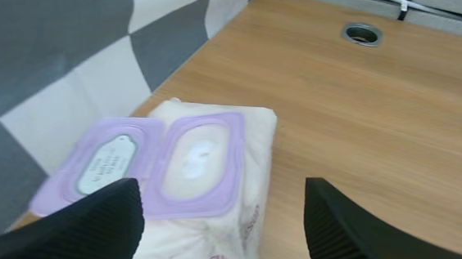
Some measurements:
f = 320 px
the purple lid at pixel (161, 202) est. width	0.064 metres
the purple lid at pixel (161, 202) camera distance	0.221 metres
